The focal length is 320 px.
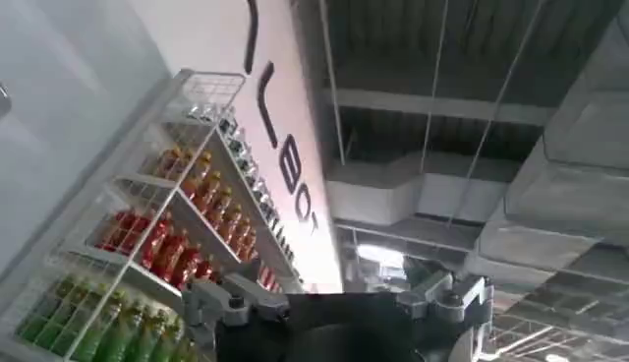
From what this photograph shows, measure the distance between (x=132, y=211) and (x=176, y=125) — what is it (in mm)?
278

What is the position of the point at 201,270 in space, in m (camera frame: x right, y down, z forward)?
(-0.363, 0.265, 1.008)

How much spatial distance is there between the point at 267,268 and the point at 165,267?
0.72 metres

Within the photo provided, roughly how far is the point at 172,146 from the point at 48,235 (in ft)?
1.26

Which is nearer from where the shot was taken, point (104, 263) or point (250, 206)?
point (104, 263)

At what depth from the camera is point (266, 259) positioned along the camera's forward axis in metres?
1.50

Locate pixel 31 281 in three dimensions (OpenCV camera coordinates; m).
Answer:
(-0.610, 0.205, 0.678)

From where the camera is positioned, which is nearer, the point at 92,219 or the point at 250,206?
the point at 92,219

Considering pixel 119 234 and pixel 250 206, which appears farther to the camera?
pixel 250 206

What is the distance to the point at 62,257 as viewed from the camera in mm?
720

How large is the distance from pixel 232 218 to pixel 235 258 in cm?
13.5

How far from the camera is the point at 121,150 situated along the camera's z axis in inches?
33.02

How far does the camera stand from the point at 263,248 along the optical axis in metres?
1.42

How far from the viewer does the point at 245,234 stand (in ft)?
3.92

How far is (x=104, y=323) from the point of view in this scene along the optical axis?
27.75 inches

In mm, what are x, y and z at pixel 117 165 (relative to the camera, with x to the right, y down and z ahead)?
(-515, -51, 821)

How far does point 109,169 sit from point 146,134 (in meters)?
0.14

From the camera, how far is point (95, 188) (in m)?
0.78

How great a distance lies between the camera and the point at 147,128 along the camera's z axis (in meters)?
0.90

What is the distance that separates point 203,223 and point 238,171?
0.21 meters

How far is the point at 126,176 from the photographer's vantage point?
2.712 ft
